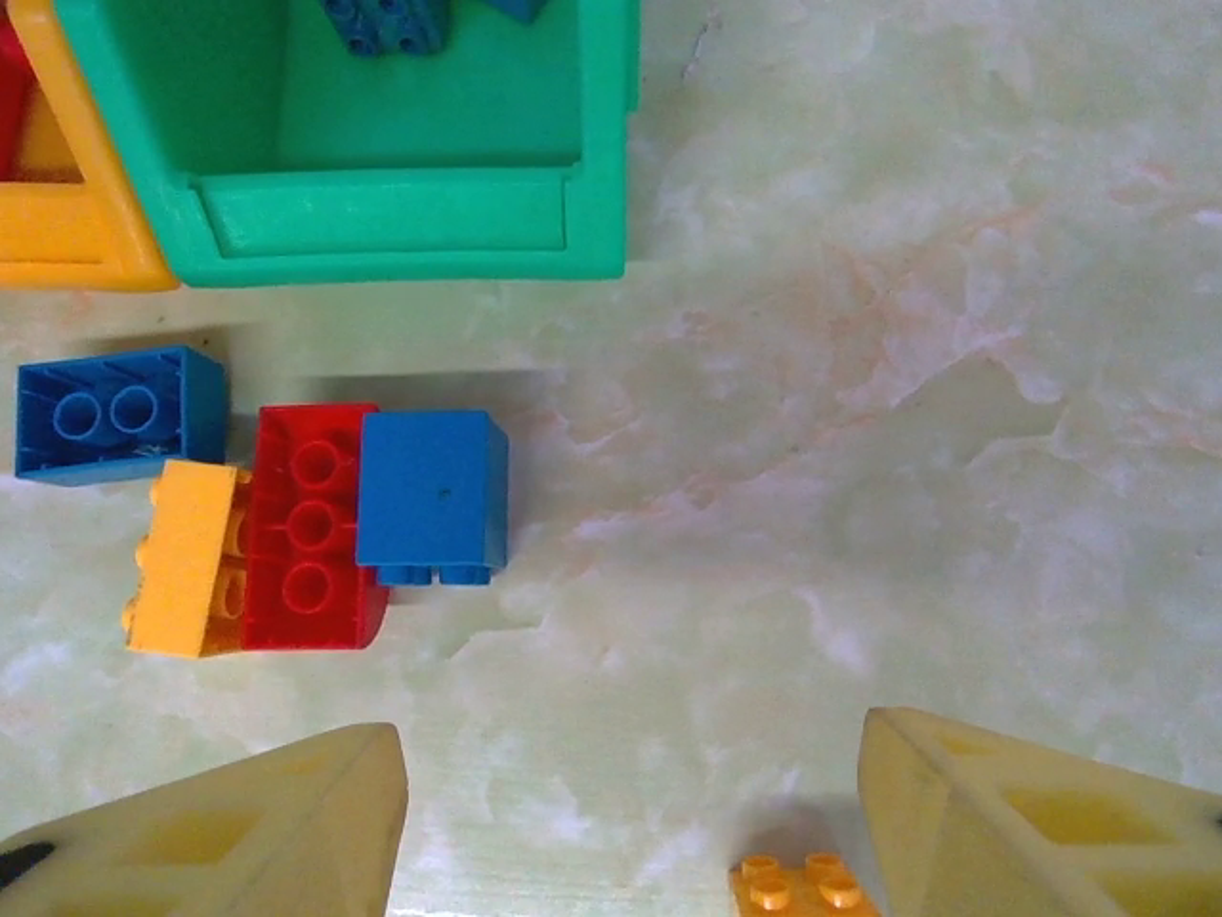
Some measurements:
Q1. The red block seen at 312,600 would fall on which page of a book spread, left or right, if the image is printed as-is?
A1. left

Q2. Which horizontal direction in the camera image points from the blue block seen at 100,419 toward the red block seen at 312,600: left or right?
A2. right

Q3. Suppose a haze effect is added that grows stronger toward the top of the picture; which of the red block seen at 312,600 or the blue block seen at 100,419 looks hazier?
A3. the blue block

